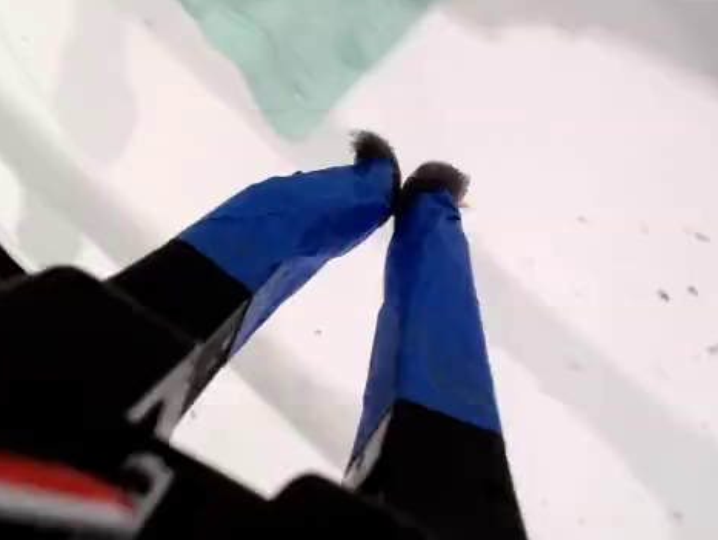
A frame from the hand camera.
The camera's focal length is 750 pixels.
<question>does the surface at (311, 356) exceed 30 cm in distance from the camera
(A) No
(B) Yes</question>
<answer>(B) Yes</answer>
<question>Not the pixel distance, the real one: how far is the surface at (311, 356) from the surface at (612, 436)?
(A) 15.8 cm
(B) 28.0 cm
(C) 49.5 cm
(D) 87.8 cm</question>
<answer>(A) 15.8 cm</answer>
<question>need distance the surface at (286, 423) to the surface at (571, 31)
(A) 29.7 cm
(B) 129.1 cm
(C) 61.9 cm</question>
<answer>(A) 29.7 cm</answer>
<question>Estimate the distance from the camera to the surface at (122, 193).
(A) 66.8 cm
(B) 40.5 cm
(C) 24.5 cm</question>
<answer>(B) 40.5 cm</answer>
<question>How far does the surface at (286, 423) lie from the point of view of this shot?
(A) 44.5 cm
(B) 65.3 cm
(C) 20.7 cm
(D) 30.4 cm</question>
<answer>(A) 44.5 cm</answer>
<question>Between the surface at (571, 31) and the surface at (612, 436), which is further from where the shot was taken?
(A) the surface at (612, 436)
(B) the surface at (571, 31)</question>
<answer>(A) the surface at (612, 436)</answer>
<question>How much distance separates the camera from the surface at (231, 116)?
(A) 21.9 cm
(B) 32.2 cm</question>
<answer>(B) 32.2 cm</answer>
<question>What's the depth of the surface at (640, 279) in this frame?
(A) 7.1 cm
(B) 13.3 cm
(C) 3.8 cm
(D) 25.1 cm</question>
<answer>(D) 25.1 cm</answer>
